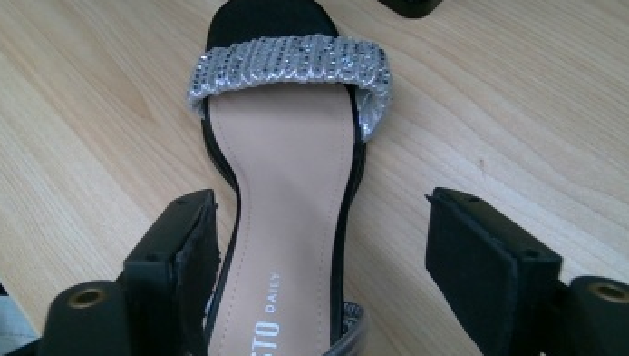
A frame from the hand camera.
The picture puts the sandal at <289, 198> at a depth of 17.8 centimetres.
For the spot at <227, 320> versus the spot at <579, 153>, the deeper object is the spot at <579, 153>.
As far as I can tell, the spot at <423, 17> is 23.4 centimetres from the camera.
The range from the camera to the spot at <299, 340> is 13.8 centimetres.
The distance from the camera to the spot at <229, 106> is 20.8 centimetres.
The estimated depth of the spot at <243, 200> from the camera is 17.9 centimetres.
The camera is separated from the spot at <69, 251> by 20.5 centimetres.
